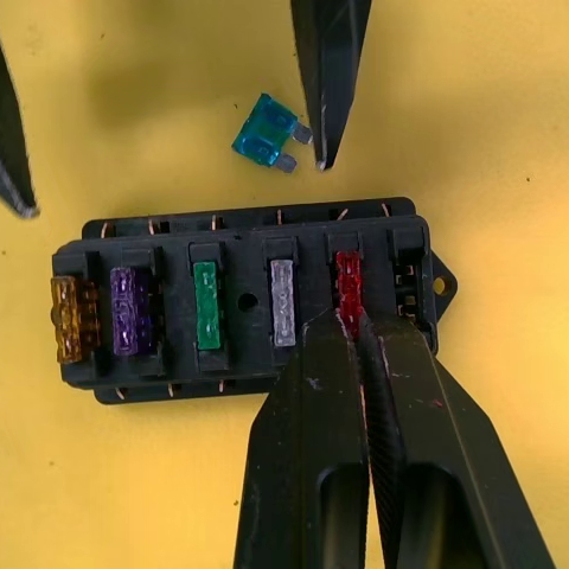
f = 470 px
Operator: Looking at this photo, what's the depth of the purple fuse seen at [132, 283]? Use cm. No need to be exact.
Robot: Approximately 11 centimetres.
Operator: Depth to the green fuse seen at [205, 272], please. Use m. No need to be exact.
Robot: Approximately 0.11 metres.
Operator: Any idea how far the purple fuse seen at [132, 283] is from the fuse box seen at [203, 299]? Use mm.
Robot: Approximately 17 millimetres.
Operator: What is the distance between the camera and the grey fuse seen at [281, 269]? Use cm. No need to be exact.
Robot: Approximately 11 centimetres.
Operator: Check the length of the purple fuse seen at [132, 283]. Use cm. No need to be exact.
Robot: Approximately 2 centimetres.
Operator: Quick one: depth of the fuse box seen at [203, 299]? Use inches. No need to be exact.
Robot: Approximately 4 inches.
